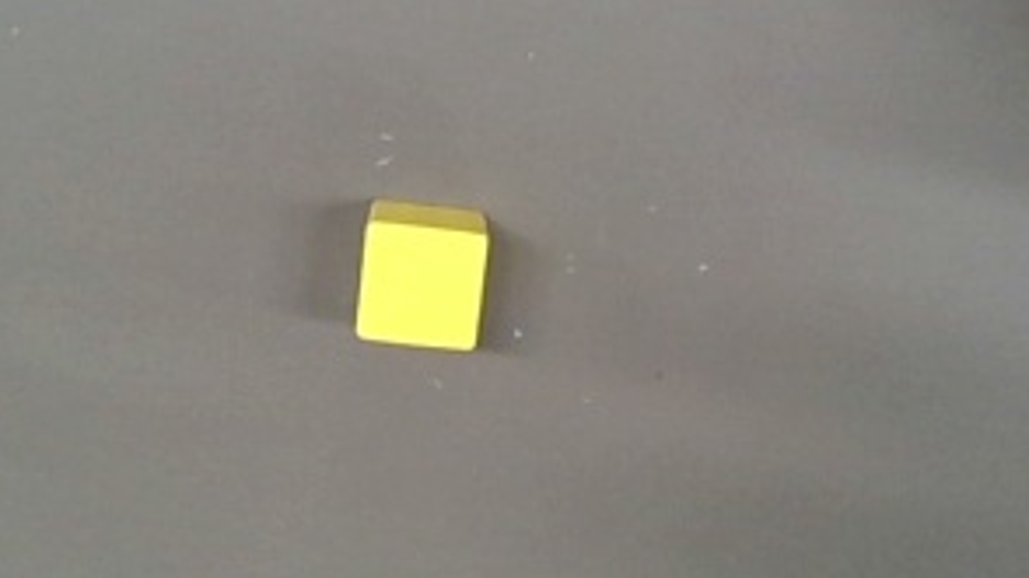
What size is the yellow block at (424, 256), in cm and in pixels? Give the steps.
Physical size ≈ 5.7 cm
Edge pixels: (414, 346), (431, 207)
Apparent size = √((431 − 414)² + (346 − 207)²) = 140 px
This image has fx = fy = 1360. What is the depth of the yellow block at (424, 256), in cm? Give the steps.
Distance from the camera = focal length × physical size ÷ apparent size = 1360 × 5.7 ÷ 140 = 55.4 cm
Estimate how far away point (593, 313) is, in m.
0.602
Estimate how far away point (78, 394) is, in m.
0.608
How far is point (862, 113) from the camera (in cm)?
58.9
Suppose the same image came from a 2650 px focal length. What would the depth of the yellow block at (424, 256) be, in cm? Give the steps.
Distance from the camera = focal length × physical size ÷ apparent size = 2650 × 5.7 ÷ 140 = 107.9 cm
